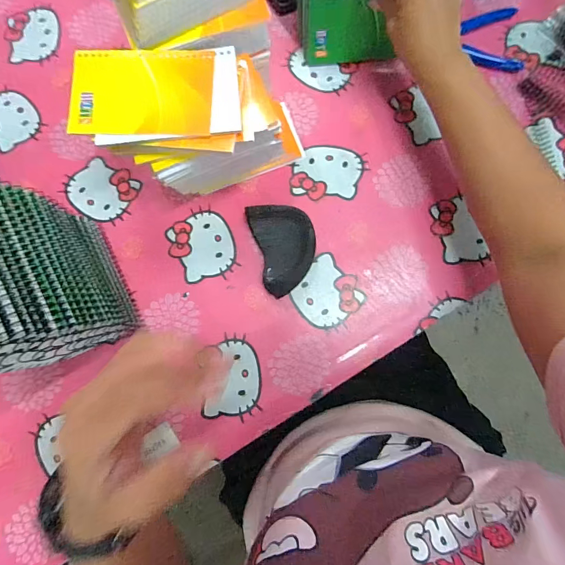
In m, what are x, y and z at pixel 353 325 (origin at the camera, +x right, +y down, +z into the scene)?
(0.079, 0.048, 0.399)

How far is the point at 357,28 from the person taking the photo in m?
0.41

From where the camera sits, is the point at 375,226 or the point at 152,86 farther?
the point at 375,226

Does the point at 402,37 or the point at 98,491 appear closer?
the point at 98,491

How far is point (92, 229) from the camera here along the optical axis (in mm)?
399

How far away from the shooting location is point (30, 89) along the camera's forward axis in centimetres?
45.6

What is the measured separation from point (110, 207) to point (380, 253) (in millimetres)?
326

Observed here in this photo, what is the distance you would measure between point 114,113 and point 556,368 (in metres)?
0.41

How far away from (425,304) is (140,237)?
1.116 ft

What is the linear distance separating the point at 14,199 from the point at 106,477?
0.23 meters

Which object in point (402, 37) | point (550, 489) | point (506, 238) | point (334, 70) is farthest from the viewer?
point (334, 70)

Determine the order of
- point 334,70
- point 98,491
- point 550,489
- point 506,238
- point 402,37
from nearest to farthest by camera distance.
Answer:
point 98,491 < point 550,489 < point 506,238 < point 402,37 < point 334,70

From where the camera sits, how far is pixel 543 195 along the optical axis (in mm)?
291

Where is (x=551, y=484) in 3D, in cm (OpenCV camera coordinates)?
(15.8, 11.9, 20.9)

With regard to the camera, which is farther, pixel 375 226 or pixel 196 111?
pixel 375 226

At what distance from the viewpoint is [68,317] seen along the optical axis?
0.882 feet

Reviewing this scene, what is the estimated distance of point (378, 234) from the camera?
41.7cm

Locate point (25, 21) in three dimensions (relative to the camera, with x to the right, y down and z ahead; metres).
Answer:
(-0.342, -0.348, 0.474)

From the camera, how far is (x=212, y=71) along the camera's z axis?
0.32 meters

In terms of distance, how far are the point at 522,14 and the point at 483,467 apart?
21.46 inches

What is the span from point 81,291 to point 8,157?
269mm

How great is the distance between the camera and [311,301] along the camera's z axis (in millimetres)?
404

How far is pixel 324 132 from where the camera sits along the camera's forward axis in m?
0.44
